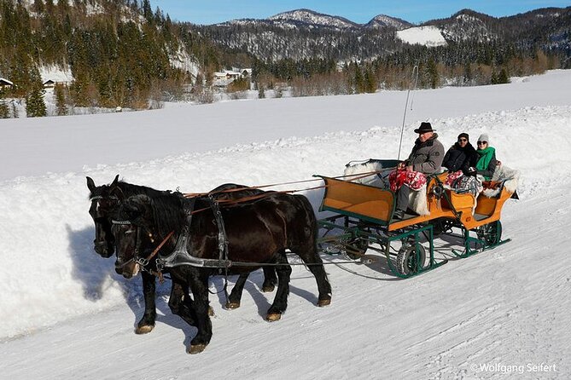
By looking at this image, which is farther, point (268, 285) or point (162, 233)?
point (268, 285)

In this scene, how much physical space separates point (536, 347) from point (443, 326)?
870 millimetres

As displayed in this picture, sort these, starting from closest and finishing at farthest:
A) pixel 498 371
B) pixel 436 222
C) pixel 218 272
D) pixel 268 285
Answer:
1. pixel 498 371
2. pixel 218 272
3. pixel 268 285
4. pixel 436 222

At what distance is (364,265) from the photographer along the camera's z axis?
7172mm

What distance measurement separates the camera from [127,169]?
939 centimetres

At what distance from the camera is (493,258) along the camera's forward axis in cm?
707

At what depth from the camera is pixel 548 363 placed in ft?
13.8

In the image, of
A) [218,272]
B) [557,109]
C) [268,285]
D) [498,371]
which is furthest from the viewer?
[557,109]

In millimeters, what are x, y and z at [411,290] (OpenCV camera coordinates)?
(1608, 1276, 6062)

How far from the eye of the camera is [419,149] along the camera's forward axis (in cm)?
747

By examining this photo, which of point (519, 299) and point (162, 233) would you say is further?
point (519, 299)

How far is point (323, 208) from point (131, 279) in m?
2.97

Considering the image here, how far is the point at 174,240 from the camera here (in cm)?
468

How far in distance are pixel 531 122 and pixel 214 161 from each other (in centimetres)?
1051

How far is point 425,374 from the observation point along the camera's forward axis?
4129 mm

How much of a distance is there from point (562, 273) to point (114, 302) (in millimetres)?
5782

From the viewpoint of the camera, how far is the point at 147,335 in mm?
5129

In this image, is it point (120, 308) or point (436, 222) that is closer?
point (120, 308)

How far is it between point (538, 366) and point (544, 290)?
184 centimetres

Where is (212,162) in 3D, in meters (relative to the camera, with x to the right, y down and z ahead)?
(-1.53, -0.58, 10.02)

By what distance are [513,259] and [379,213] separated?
7.09 ft

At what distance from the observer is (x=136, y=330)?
5.17 meters

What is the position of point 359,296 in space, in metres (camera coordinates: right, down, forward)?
(0.93, 1.34, 5.95)
